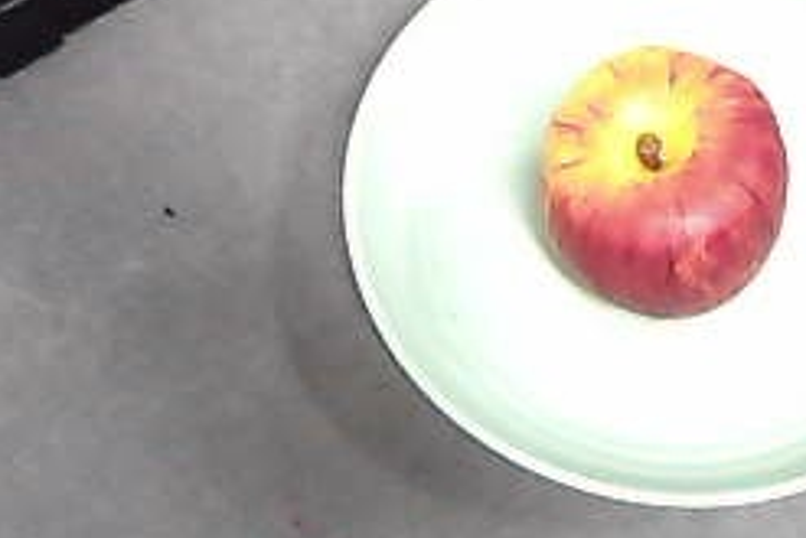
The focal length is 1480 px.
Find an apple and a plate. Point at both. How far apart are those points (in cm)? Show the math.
Apple: pixel (667, 154), depth ≈ 39.9 cm
Plate: pixel (761, 399), depth ≈ 43.6 cm
Offset in the image plane ≈ 7.2 cm
Depth offset = 43.6 - 39.9 = 3.7 cm
Straight-line distance = √(offset in the image plane² + depth offset²) = √(7.2² + 3.7²) = 8.1 cm
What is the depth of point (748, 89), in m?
0.415
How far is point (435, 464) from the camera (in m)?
0.432
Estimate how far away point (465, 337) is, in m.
0.441
